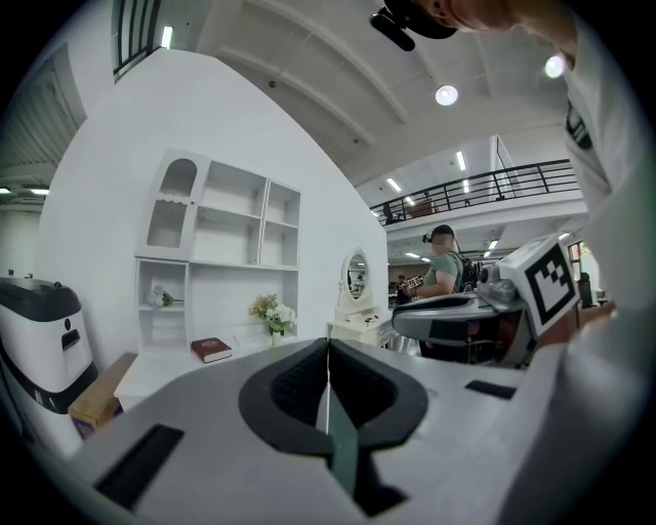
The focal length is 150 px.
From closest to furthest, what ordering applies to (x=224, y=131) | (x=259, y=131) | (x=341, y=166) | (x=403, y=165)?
(x=224, y=131) → (x=259, y=131) → (x=403, y=165) → (x=341, y=166)

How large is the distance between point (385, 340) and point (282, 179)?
6.586 feet

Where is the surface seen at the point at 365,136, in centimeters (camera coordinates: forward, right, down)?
(443.3, 132.1, -437.4)

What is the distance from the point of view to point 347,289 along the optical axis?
1790mm

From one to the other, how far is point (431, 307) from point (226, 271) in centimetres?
119.5

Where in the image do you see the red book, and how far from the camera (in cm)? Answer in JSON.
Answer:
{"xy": [210, 351], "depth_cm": 62.9}

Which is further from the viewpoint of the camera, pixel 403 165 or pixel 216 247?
pixel 403 165

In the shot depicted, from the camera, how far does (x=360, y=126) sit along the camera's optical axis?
4.229 meters

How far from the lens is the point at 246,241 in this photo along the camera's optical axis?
110.8cm

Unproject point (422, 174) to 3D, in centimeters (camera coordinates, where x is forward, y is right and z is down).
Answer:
(458.2, 339.9, -314.0)

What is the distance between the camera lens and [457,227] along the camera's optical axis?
313.2 cm

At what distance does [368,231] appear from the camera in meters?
2.279

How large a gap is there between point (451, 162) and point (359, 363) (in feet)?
22.380

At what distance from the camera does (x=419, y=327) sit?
0.134 m

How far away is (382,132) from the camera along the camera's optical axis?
4.399 metres

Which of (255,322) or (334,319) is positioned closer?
(255,322)

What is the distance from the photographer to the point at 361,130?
168.91 inches

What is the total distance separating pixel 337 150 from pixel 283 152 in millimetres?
4652
